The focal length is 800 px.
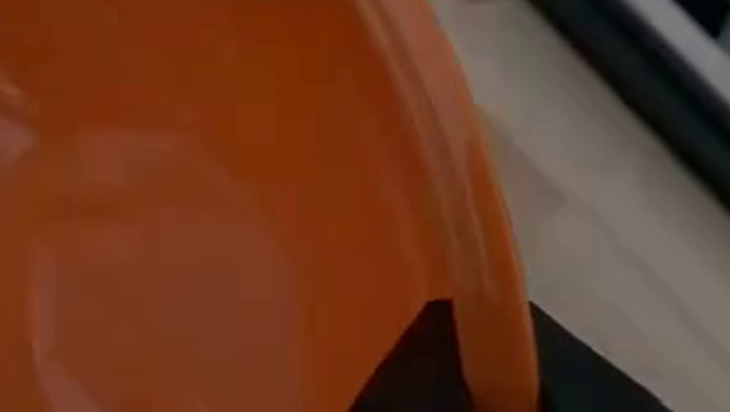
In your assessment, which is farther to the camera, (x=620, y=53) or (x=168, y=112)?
(x=620, y=53)

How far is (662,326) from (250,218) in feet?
0.548

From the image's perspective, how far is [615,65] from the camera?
10.97 inches

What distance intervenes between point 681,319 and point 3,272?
20.5 centimetres

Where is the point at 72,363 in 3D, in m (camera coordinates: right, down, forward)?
(-0.059, 0.032, 0.165)

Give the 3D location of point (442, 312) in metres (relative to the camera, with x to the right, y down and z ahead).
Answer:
(0.010, 0.014, 0.102)

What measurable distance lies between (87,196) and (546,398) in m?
0.116

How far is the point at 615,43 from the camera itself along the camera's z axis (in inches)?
11.01

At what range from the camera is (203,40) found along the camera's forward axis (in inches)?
5.64

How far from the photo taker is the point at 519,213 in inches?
10.84

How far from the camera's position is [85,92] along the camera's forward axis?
0.160 meters

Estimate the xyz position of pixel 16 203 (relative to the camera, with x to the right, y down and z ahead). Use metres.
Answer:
(-0.072, -0.001, 0.168)

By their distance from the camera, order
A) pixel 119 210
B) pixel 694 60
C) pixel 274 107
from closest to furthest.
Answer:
1. pixel 274 107
2. pixel 119 210
3. pixel 694 60

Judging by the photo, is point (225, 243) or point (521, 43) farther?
point (521, 43)

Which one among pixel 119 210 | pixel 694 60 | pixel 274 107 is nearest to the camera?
pixel 274 107

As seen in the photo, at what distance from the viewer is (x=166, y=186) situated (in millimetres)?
160

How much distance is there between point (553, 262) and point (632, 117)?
60 mm

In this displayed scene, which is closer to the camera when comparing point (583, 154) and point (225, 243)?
point (225, 243)

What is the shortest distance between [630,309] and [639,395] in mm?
199

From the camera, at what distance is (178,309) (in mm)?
158

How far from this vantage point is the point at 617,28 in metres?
0.280

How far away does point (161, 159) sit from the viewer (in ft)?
0.522

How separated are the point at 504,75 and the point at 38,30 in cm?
17.4
